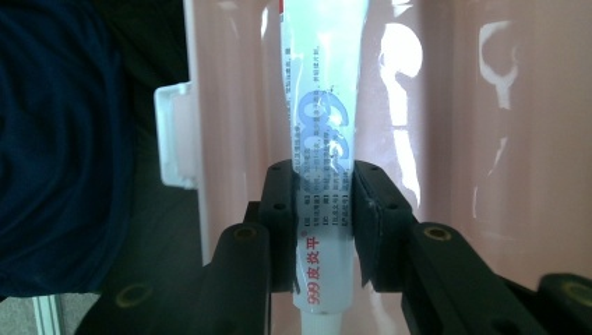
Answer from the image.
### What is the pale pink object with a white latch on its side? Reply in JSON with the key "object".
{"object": "plastic box"}

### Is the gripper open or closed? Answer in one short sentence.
The gripper is closed around an object.

### Need depth of the surface at (x=161, y=231) from the camera.
approx. 32.0 cm

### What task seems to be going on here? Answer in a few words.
Moving an ointment tube into or out of a box

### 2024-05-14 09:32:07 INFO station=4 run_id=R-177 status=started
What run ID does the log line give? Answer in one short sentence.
The run ID is R-177.

### farther from camera: the surface at (x=546, y=102) or the tube at (x=321, y=113)?
the surface at (x=546, y=102)

### What's the z-distance of the surface at (x=23, y=184) from the camera?
approx. 27.1 cm

### Check whether the surface at (x=383, y=21) lies at a greater depth than the surface at (x=147, y=97). (Y/N)
N

